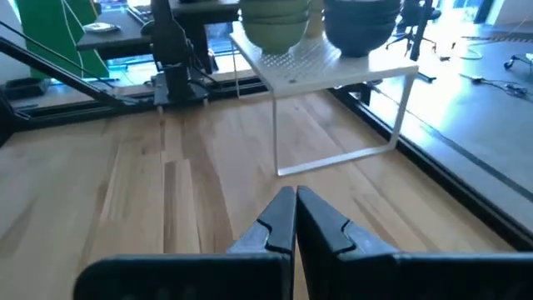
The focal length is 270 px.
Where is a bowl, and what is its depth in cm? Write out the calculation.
Location: (275, 37)
Edge pixels: (247, 38), (302, 37)
Apparent size = sqrt((302 - 247)^2 + (38 - 37)^2) = 55 px
Real size ≈ 8.8 cm
Distance from the camera = focal length * real size / apparent size = 270 * 8.8 / 55 = 43.2 cm
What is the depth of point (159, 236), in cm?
35.4
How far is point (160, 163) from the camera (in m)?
0.48
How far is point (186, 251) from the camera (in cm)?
33.6
